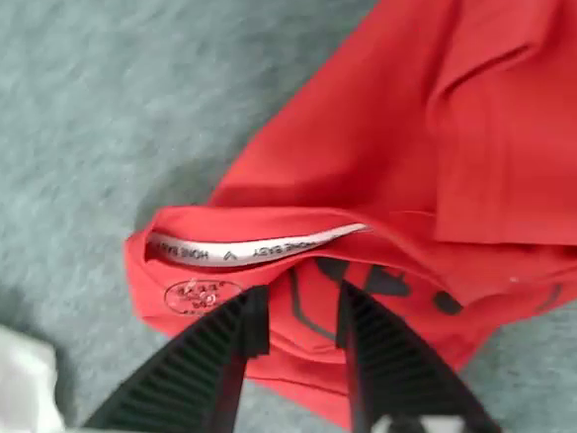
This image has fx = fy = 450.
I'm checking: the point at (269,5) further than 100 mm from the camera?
Yes.
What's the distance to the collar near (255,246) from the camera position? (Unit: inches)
About 6.6 in.
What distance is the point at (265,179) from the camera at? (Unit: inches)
About 6.8 in.
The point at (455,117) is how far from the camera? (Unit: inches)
About 6.3 in.
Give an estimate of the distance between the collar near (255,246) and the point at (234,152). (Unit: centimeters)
About 5.5 cm.
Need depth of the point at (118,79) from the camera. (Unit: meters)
About 0.203 m.
